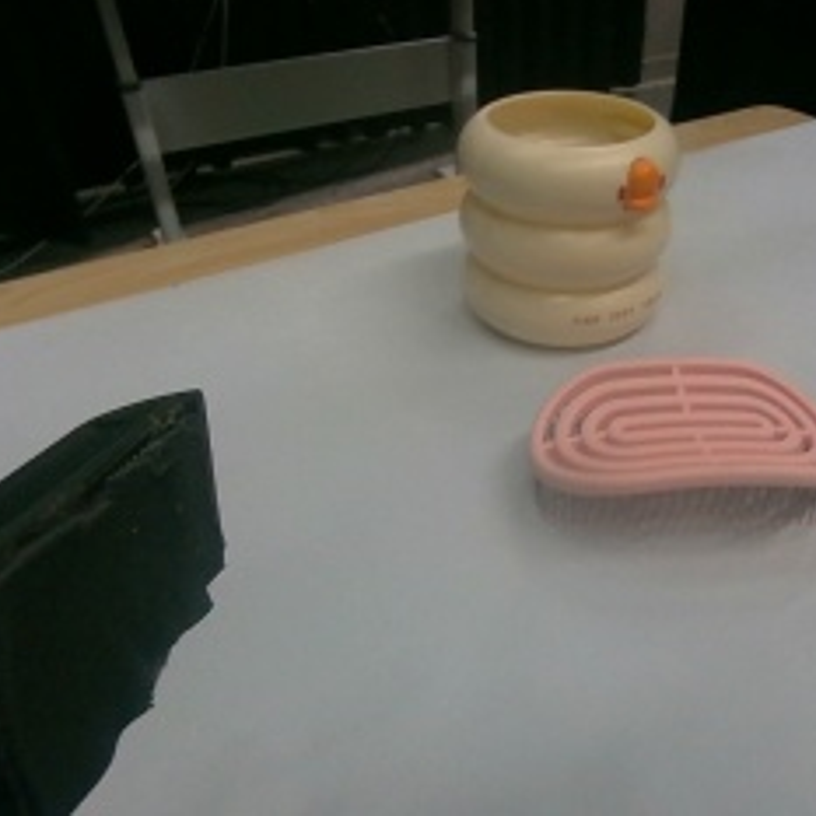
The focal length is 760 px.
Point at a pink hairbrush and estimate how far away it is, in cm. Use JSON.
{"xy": [663, 425], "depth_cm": 28.2}
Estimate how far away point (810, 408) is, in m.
0.295
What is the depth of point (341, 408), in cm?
33.5
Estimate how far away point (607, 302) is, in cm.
35.7
